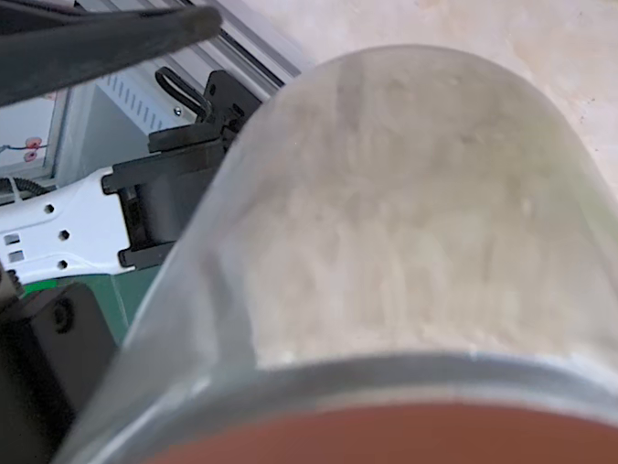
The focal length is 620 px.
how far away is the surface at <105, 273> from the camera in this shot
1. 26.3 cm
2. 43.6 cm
2
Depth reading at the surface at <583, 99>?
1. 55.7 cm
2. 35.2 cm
2
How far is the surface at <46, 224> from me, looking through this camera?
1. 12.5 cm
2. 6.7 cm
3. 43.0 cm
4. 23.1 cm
3
